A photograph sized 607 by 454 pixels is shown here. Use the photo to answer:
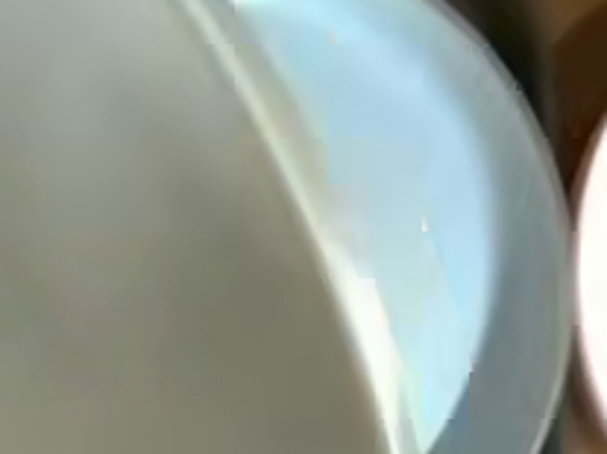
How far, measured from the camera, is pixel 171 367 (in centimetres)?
12.1

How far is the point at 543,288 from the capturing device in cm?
28.8

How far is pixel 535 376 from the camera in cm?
28.4

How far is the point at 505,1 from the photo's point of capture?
0.308 m

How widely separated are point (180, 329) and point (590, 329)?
20.5 centimetres

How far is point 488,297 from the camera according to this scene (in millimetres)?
289

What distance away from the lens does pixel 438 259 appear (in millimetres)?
286

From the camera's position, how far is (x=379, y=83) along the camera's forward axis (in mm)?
281

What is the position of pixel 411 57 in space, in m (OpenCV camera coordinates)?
(0.033, -0.050, 0.279)

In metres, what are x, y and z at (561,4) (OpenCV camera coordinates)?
(0.090, -0.078, 0.322)

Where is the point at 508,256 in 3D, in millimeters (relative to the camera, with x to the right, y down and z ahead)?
(64, 9, 289)

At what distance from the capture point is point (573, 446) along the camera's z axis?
30.9 centimetres

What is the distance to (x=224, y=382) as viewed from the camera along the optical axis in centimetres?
11.7
